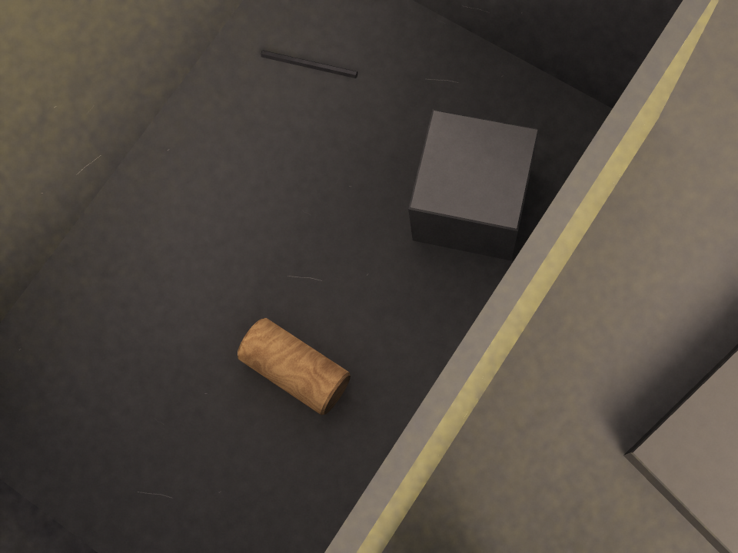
Prompt: Depth estimate for the cylinder @ (x=293, y=365), please. Reply in plain English.
Response: Estimated at 18.9 in.

Prompt: How much depth separates the block @ (x=472, y=183) from point (x=465, y=70)? Reply in plain English.
Response: Roughly 3.0 in farther from the camera.

Prompt: Under 41 in from the camera, point (x=473, y=72)? True or false?
Response: True.

